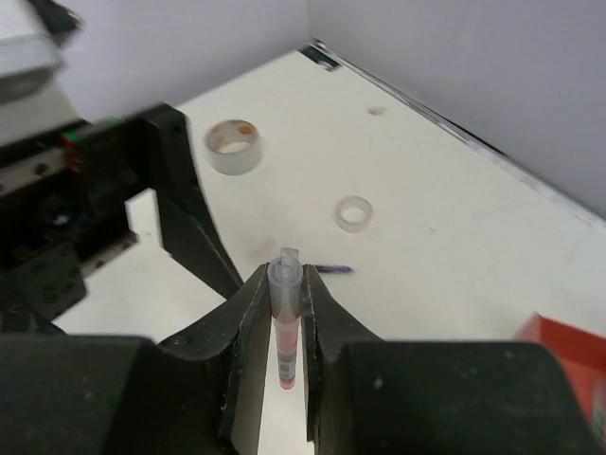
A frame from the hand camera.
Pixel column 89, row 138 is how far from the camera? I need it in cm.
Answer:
That's 17.2 cm.
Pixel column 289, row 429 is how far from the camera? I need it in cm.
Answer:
That's 38.8 cm.
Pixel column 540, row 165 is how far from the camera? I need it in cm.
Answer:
That's 56.6 cm.
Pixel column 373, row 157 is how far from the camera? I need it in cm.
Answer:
That's 60.1 cm.
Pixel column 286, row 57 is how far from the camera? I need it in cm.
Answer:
That's 78.8 cm.
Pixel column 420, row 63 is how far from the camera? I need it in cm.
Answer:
That's 64.5 cm.
